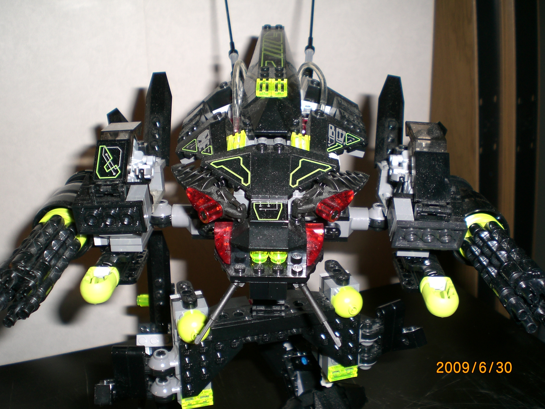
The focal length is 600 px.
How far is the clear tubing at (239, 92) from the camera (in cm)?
29.1
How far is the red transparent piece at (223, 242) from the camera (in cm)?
26.1
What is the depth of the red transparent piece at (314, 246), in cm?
26.4
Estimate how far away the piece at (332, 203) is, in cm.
26.5
